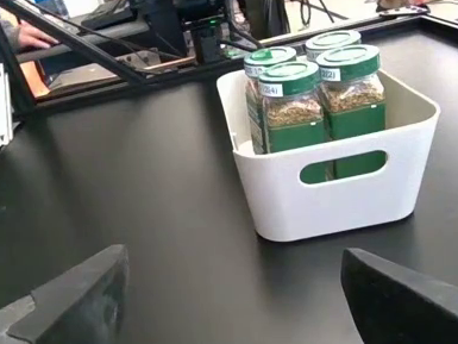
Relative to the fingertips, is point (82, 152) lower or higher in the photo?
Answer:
higher
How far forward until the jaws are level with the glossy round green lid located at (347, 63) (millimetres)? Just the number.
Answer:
191
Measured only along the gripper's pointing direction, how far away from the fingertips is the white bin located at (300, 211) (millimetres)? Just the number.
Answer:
164
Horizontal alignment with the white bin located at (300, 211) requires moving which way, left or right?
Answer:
right
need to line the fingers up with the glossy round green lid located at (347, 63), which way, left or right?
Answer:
right
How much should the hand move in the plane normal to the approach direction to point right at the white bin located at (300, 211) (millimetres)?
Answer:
63 to the right / 54 down
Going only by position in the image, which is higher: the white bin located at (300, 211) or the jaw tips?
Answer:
the white bin located at (300, 211)
